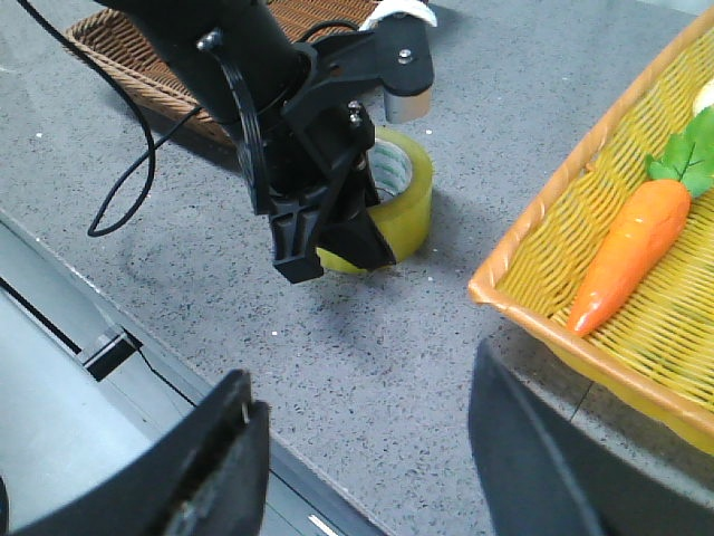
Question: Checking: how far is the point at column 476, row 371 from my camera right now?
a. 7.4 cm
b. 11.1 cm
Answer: b

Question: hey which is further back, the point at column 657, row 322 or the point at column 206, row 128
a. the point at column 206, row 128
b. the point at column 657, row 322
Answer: a

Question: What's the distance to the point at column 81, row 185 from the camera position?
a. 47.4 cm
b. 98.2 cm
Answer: a

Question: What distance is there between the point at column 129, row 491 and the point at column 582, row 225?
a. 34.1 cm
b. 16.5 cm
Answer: a

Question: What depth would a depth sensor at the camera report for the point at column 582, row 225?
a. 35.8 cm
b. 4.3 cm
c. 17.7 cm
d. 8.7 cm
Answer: a

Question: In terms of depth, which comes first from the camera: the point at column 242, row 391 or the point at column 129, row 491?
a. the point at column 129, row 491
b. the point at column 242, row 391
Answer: a

